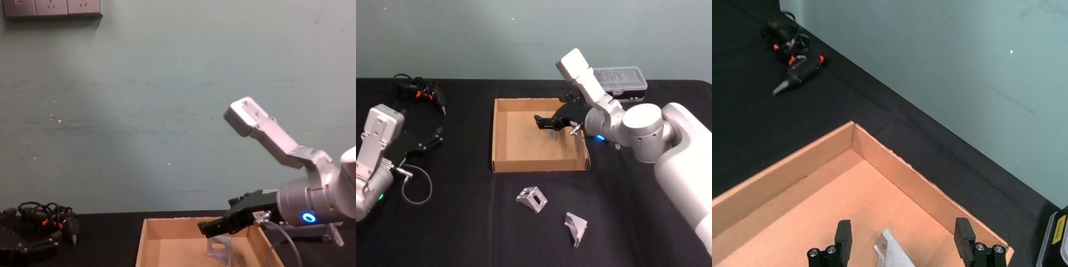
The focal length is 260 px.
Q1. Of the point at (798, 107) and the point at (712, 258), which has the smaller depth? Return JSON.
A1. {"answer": "point at (712, 258)"}

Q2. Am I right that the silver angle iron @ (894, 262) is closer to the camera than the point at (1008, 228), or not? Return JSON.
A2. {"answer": true}

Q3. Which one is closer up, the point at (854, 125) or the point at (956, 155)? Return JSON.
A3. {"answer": "point at (854, 125)"}

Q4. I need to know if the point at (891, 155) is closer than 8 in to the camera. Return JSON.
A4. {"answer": false}

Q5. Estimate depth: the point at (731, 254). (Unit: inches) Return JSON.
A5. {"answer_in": 8.0}

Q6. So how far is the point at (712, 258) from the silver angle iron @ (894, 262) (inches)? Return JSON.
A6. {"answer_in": 5.7}

